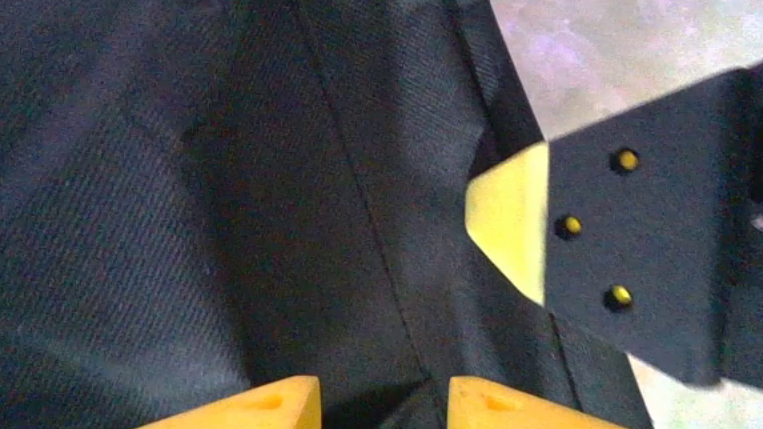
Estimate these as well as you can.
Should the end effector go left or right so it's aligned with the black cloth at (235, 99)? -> left
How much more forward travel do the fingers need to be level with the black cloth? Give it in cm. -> 5.9 centimeters
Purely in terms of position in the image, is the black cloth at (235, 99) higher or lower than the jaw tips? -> higher
